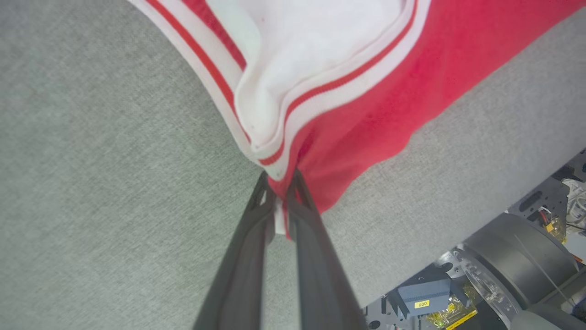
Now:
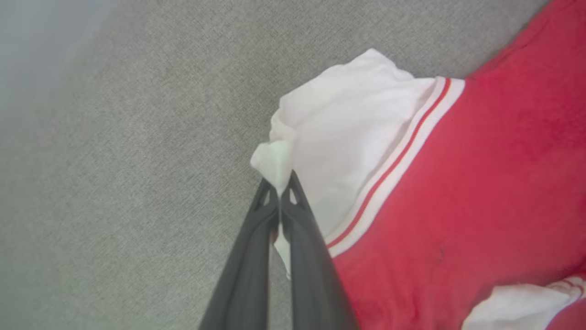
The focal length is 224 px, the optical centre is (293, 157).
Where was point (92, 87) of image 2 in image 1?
out of view
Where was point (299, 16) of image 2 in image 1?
out of view
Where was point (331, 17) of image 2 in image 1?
out of view
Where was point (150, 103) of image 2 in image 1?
out of view
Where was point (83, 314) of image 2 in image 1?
out of view
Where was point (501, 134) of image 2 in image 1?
out of view
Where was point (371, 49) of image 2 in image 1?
out of view
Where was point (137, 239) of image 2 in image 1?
out of view
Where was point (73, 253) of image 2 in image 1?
out of view
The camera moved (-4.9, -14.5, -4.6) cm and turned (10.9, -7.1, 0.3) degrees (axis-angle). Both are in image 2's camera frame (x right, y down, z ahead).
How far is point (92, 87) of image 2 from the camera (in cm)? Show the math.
In image 1: out of view, so can't triangulate
Depth ≈ 17.0 cm
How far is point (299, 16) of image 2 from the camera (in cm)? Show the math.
In image 1: out of view, so can't triangulate
Depth ≈ 15.5 cm
